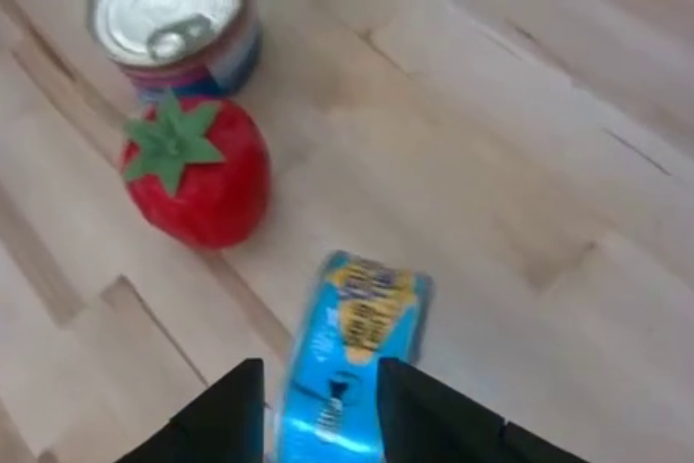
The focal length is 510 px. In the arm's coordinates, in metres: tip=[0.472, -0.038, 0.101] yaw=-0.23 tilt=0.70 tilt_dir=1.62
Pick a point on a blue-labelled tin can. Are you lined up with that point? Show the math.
Blue-labelled tin can: at (344, 377)
Spot straight below the gripper: (341, 392)
Gap right in the picture: about 0.001 m
Gap up in the picture: about 0.003 m
Picture right, in the arm's axes = (cos(yaw), sin(yaw)) = (cos(-0.23), sin(-0.23)) = (0.974, -0.228)
Picture up, in the arm's axes = (-sin(yaw), cos(yaw)) = (0.228, 0.974)
Move = gap right * picture right + gap up * picture up = 0.001 * (0.974, -0.228) + 0.003 * (0.228, 0.974) = (0.002, 0.003) m
New position = tip + move = (0.472, -0.038) + (0.002, 0.003) = (0.474, -0.035) m
Distance to move = sqrt(0.002^2 + 0.003^2) = 0.004 m
Lined up (within 0.02 m)? 0.004 < 0.02, so yes
